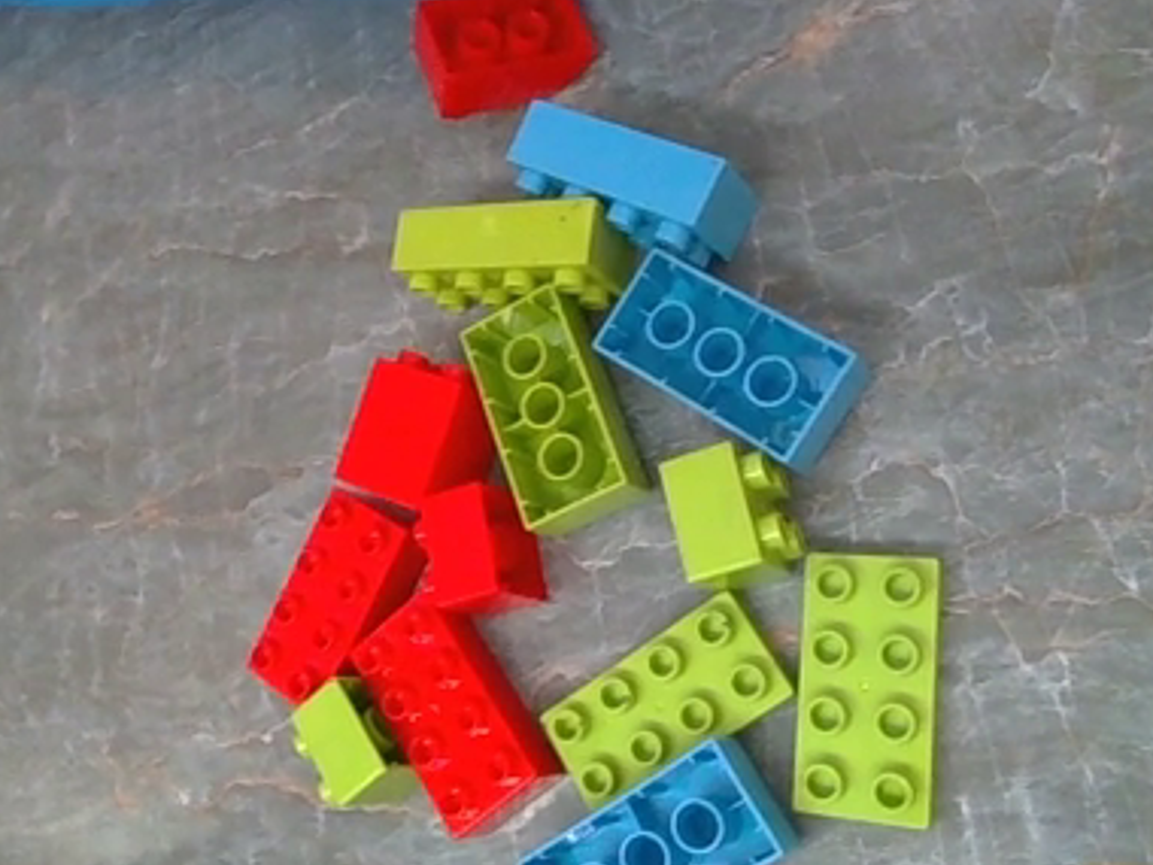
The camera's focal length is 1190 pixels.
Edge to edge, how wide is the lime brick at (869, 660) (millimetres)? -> approx. 31mm
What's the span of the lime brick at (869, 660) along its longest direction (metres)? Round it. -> approx. 0.06m
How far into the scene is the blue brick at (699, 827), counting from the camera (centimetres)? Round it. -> approx. 29cm
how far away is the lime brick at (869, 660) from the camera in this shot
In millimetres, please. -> approx. 286mm
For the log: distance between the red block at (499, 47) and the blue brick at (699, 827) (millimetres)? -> approx. 234mm
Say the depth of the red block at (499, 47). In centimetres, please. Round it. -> approx. 36cm
